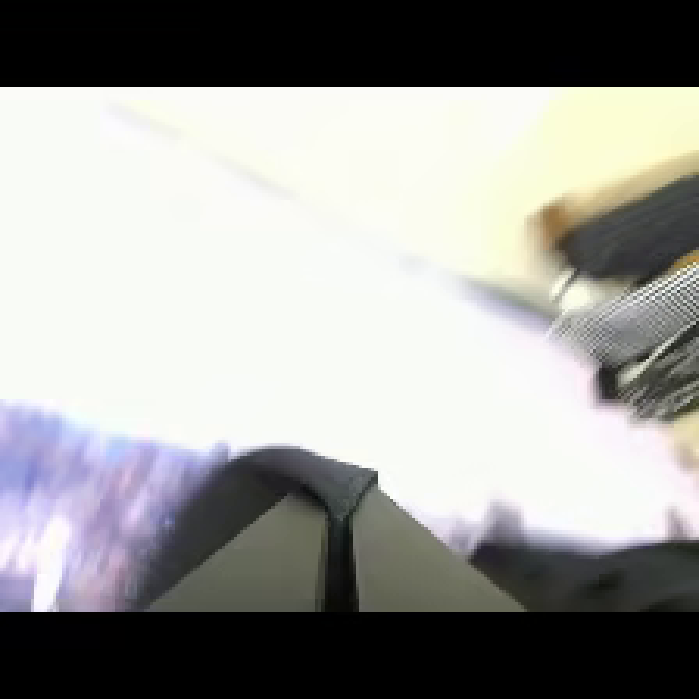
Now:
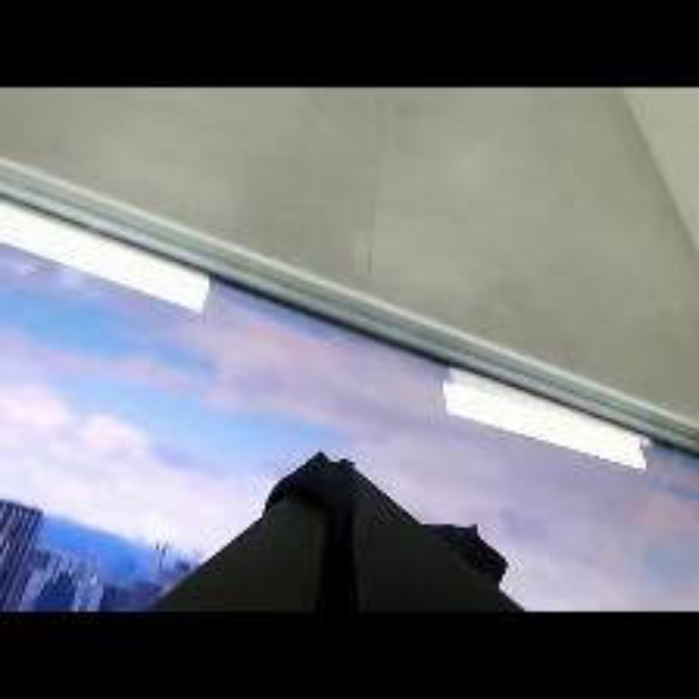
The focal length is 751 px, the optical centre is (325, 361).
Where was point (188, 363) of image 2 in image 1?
out of view
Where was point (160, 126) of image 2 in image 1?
out of view
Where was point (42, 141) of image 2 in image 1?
out of view
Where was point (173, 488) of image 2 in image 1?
out of view
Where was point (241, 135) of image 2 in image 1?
out of view
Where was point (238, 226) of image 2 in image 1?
out of view
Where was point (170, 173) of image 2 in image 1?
out of view
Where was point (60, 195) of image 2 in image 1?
out of view
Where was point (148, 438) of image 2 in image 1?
out of view
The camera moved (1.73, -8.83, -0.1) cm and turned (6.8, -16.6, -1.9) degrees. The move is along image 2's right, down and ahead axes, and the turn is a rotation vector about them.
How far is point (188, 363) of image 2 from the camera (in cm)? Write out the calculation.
Match in image 1: out of view, so can't triangulate
Estimated depth ≈ 75.9 cm
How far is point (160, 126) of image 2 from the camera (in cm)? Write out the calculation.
Match in image 1: out of view, so can't triangulate
Estimated depth ≈ 100.7 cm
